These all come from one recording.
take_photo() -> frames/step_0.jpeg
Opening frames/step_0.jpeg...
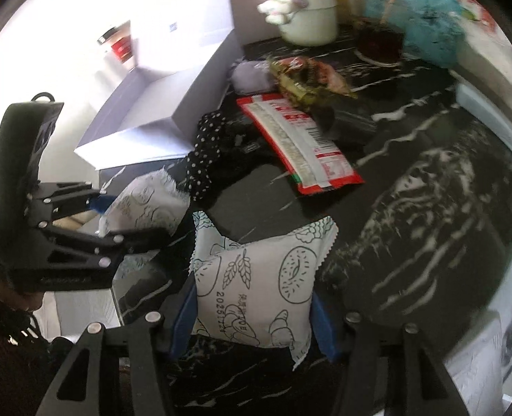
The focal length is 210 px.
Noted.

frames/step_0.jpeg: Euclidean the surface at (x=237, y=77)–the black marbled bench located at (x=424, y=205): 235 mm
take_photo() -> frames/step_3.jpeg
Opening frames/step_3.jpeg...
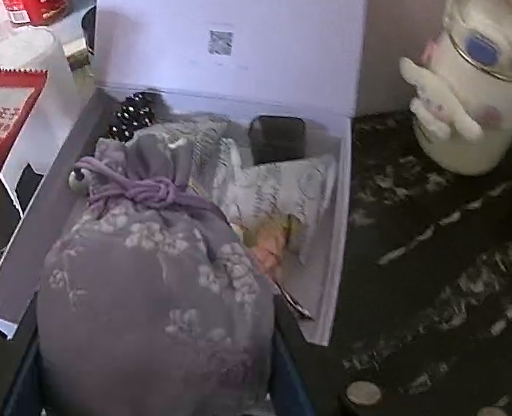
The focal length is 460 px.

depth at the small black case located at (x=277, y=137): 365 mm
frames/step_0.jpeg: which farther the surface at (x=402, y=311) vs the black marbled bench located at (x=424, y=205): the black marbled bench located at (x=424, y=205)
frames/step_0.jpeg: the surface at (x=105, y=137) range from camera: 197 mm
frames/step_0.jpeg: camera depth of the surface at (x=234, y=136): 195 mm
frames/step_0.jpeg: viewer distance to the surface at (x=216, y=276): 101 mm
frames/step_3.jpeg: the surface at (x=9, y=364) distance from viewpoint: 80 mm
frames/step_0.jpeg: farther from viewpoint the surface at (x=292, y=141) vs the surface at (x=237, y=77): the surface at (x=237, y=77)
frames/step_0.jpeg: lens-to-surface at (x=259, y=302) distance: 91 mm
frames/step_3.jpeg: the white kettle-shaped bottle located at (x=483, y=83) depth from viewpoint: 313 mm
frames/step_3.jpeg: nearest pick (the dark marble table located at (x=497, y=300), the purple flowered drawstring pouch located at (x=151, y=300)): the purple flowered drawstring pouch
